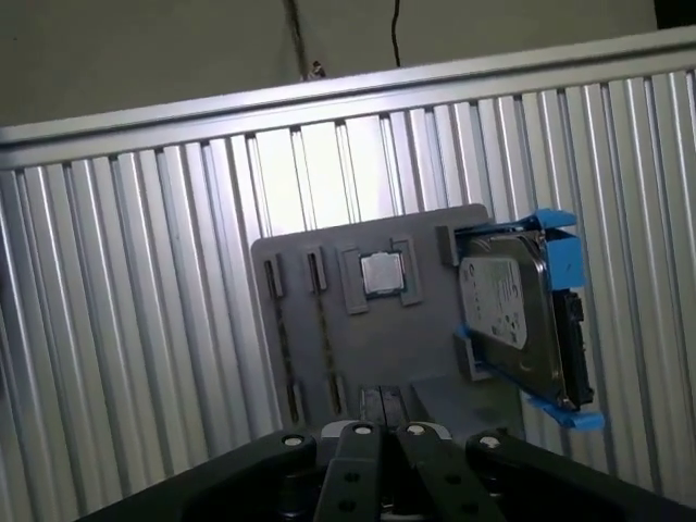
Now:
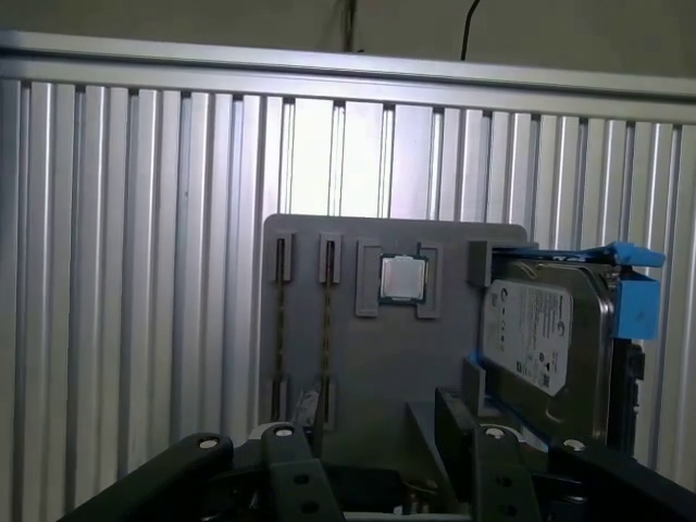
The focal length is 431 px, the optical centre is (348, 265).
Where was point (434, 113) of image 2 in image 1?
[381, 120]
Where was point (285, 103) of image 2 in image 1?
[247, 139]
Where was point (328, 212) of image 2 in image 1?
[306, 227]
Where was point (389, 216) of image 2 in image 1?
[360, 220]
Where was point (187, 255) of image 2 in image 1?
[189, 291]
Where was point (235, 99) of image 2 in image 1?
[203, 145]
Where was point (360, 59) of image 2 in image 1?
[304, 86]
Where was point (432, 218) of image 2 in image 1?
[399, 213]
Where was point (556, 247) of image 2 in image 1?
[515, 215]
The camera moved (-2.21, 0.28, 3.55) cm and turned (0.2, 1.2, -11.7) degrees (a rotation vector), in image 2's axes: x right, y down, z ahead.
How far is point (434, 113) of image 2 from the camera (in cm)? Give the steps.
Match in image 1: (381, 120)
Lens distortion: small
With the camera's turn undone = (381, 120) rotated by (-0.2, -1.2, 11.7) degrees = (400, 131)
Disparity in x = 400 - 434 = -34 px
Pixels from centre = 400 - 348 = 52 px
Depth = (focal length * move right - pixels from centre * move ahead) / disparity = (431 * (-2.21) - 52 * 3.55) / (-34) = (-952.51 - 184.6) / (-34) = -1137.11 / (-34) = 33.4 cm
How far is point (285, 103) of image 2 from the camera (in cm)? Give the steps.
Match in image 1: (247, 139)
Lens distortion: small
With the camera's turn undone = (247, 139) rotated by (-0.2, -1.2, 11.7) degrees = (265, 121)
Disparity in x = 265 - 285 = -20 px
Pixels from centre = 265 - 348 = -83 px
Depth = (focal length * move right - pixels from centre * move ahead) / disparity = (431 * (-2.21) - (-83) * 3.55) / (-20) = (-952.51 - (-294.65)) / (-20) = -657.86 / (-20) = 32.9 cm
